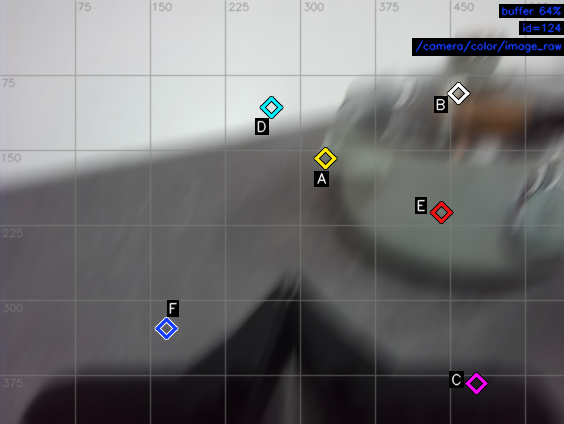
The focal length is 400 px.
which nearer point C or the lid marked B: point C
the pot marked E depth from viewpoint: 32.0 centimeters
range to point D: 77.1 centimeters
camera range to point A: 34.7 centimeters
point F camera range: 35.1 centimeters
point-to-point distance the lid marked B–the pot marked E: 12.3 centimeters
